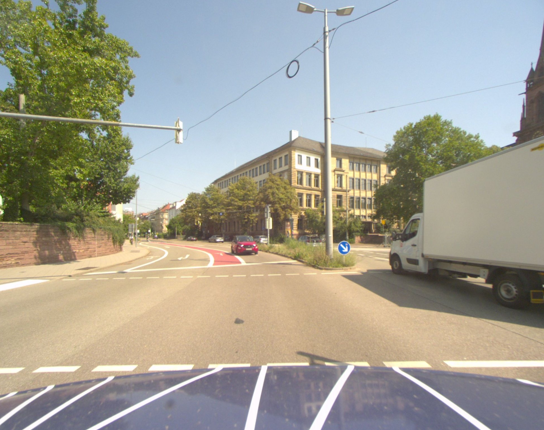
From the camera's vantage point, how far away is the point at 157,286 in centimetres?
885

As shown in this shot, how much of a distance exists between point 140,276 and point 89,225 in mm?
11204

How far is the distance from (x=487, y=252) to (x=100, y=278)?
44.9 ft

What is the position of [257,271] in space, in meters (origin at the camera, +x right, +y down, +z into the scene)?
(-0.70, 2.66, 11.65)

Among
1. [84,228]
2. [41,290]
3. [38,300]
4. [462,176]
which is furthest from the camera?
[84,228]

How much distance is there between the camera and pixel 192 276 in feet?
35.4

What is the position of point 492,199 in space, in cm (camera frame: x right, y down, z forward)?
(470, -30, 565)

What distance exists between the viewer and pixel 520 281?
485 centimetres

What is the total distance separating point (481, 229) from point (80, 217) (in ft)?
76.1

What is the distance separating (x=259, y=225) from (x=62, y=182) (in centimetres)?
4926

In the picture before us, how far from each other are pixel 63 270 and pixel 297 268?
12.3 metres

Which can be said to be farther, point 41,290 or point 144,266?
point 144,266

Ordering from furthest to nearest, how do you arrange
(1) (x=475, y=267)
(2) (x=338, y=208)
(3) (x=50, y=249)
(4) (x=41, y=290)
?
(2) (x=338, y=208) → (3) (x=50, y=249) → (4) (x=41, y=290) → (1) (x=475, y=267)

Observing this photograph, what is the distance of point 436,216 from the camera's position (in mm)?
7655

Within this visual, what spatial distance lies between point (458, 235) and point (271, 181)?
4211cm

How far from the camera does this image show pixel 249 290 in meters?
7.78

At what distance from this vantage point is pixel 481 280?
6.35m

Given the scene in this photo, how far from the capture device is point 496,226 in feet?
18.0

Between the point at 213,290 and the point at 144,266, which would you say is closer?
the point at 213,290

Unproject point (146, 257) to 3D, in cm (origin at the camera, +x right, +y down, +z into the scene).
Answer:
(-1093, 374, 2153)

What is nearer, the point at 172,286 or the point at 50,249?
the point at 172,286

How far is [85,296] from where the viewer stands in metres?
7.56

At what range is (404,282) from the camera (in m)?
8.54
